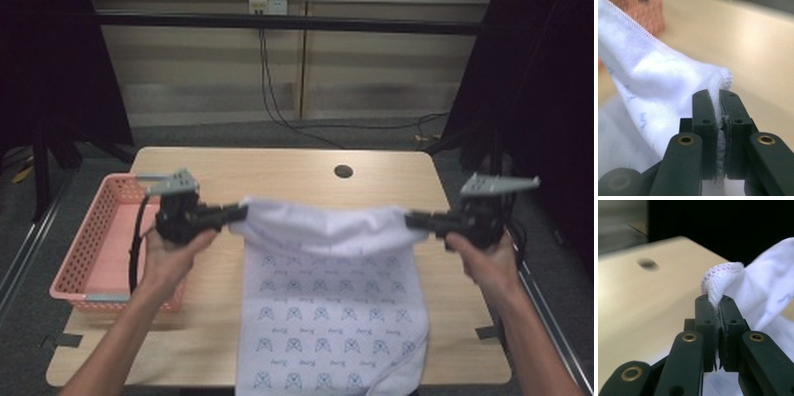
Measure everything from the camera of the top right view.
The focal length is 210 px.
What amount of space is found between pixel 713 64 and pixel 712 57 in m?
0.022

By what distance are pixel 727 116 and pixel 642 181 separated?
1.69 inches

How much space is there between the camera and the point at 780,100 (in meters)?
0.335

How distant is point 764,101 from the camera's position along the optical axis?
1.109 feet

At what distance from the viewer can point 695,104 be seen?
9.1 cm

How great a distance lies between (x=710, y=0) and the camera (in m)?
0.605

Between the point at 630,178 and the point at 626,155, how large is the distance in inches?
11.16

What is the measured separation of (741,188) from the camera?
25.9 cm

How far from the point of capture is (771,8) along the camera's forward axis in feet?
5.605

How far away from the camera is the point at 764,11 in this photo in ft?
1.690

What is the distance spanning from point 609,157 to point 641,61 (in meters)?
0.231

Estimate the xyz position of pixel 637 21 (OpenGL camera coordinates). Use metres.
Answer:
(-0.137, 0.179, -0.475)

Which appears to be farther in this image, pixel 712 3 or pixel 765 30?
pixel 712 3

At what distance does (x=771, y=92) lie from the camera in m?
0.348

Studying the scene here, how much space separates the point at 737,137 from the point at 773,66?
342 mm

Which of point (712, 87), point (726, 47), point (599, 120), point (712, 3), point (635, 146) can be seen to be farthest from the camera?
point (712, 3)

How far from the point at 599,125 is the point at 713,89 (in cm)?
31.8

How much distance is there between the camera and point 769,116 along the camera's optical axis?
1.044 feet

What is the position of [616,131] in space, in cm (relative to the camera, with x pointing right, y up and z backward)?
(-13.6, -5.7, -35.1)

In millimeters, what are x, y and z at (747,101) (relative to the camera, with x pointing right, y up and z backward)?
(85, -6, -344)

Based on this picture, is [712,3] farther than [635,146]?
Yes

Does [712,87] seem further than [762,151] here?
Yes

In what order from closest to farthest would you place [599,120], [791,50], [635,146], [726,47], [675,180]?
[675,180]
[635,146]
[599,120]
[791,50]
[726,47]
